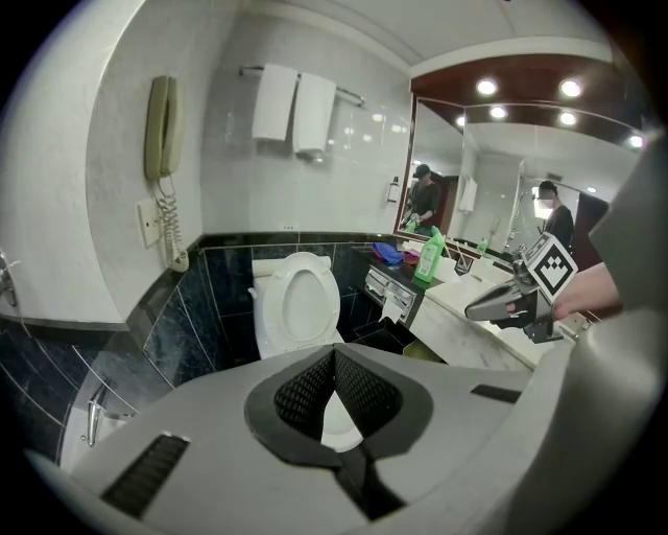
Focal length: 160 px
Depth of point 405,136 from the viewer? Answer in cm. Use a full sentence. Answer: The distance between the lens and point 405,136 is 84.1 cm.
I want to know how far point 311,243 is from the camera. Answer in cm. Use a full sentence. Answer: The distance from the camera to point 311,243 is 86.0 cm.
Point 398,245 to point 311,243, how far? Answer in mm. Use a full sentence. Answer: The actual distance between point 398,245 and point 311,243 is close to 671 mm.
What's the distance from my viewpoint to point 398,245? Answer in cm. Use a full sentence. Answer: Point 398,245 is at a depth of 113.4 cm.
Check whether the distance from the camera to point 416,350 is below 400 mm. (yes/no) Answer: no
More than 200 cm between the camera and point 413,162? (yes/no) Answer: no
